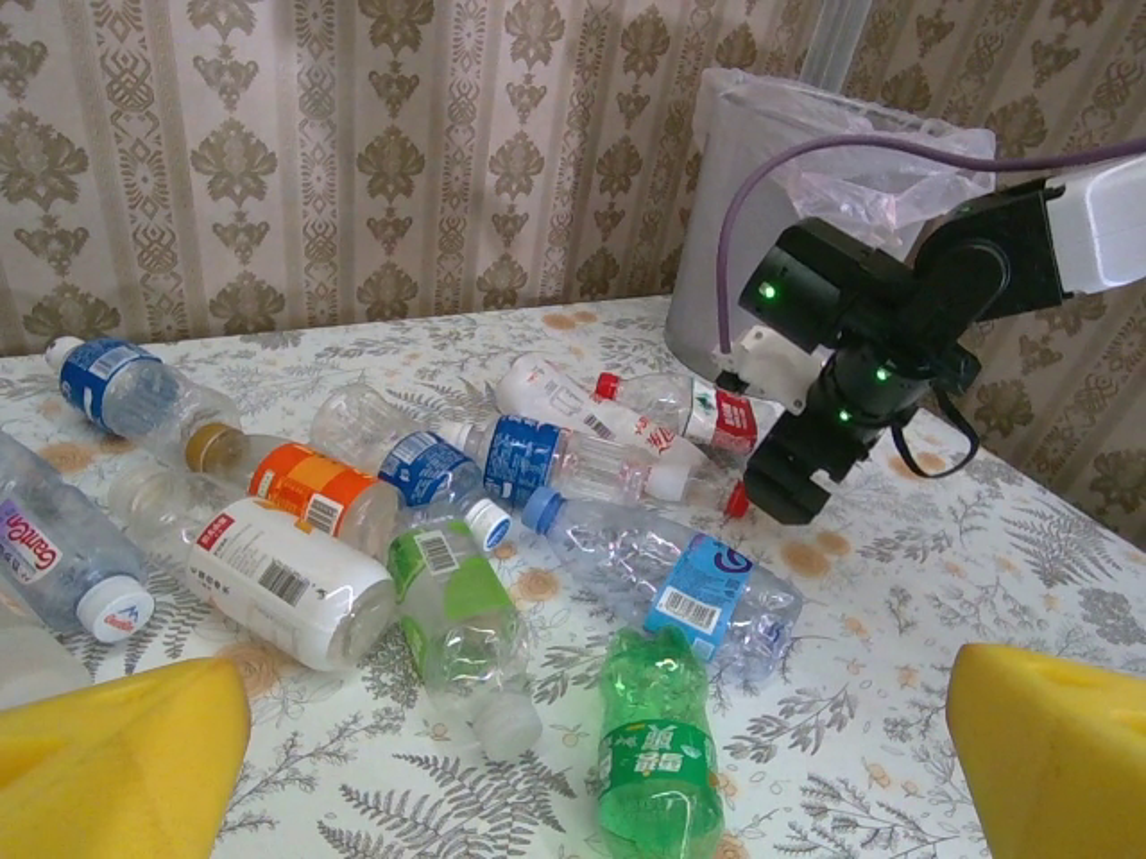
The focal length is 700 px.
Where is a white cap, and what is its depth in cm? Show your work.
Pixel: (117, 607)
Edges: (95, 587), (135, 631)
Apparent size = sqrt((135 - 95)**2 + (631 - 587)**2) = 59 px
Real size ~ 3.1 cm
Depth = focal length * real size / apparent size = 700 * 3.1 / 59 = 36.8 cm
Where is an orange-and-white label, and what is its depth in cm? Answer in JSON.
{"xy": [296, 478], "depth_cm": 44.2}
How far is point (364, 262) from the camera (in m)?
0.717
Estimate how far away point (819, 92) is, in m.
0.802
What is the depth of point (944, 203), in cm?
63.3
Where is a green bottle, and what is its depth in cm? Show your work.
Pixel: (658, 813)
Edges: (602, 742), (711, 742)
Apparent size = 711 - 602 = 109 px
Real size ~ 5.4 cm
Depth = focal length * real size / apparent size = 700 * 5.4 / 109 = 34.7 cm
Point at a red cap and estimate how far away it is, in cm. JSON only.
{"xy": [606, 383], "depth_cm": 64.7}
